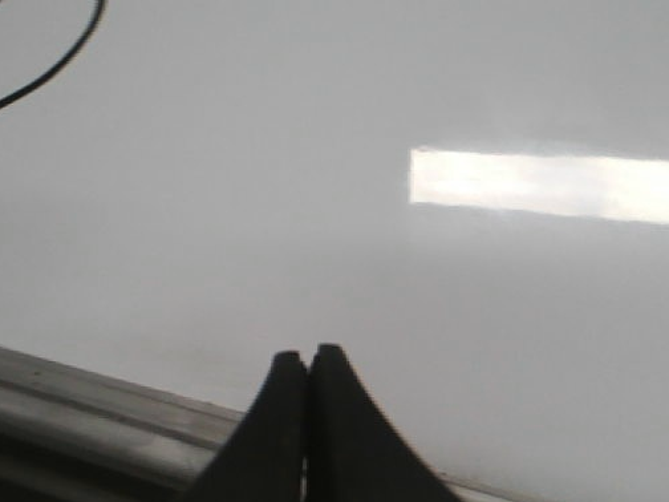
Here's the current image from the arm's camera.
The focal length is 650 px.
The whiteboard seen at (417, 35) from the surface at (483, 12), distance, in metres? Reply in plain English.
A straight line from the whiteboard seen at (417, 35) to the surface at (483, 12) would be 0.025 m long.
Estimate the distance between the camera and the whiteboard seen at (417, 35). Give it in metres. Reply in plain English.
The z-distance from the camera to the whiteboard seen at (417, 35) is 0.236 m.
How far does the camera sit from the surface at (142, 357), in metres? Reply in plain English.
The depth of the surface at (142, 357) is 0.210 m.
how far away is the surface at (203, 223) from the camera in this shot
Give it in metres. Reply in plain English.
The camera is separated from the surface at (203, 223) by 0.221 m.
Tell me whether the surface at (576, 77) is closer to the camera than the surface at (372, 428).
No
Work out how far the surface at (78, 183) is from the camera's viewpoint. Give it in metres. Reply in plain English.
The estimated depth of the surface at (78, 183) from the camera is 0.236 m.
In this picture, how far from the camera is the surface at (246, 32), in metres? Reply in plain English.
The surface at (246, 32) has a depth from the camera of 0.248 m.
